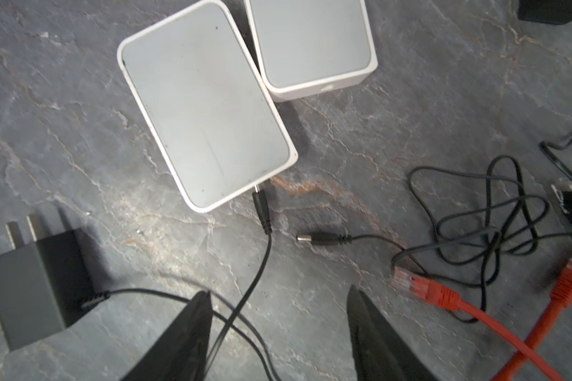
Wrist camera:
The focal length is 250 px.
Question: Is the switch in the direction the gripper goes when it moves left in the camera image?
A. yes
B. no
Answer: A. yes

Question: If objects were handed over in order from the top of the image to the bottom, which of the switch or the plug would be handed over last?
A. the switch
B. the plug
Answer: B. the plug

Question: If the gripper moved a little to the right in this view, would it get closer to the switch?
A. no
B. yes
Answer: A. no

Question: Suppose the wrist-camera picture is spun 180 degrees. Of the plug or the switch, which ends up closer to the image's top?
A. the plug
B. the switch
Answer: A. the plug

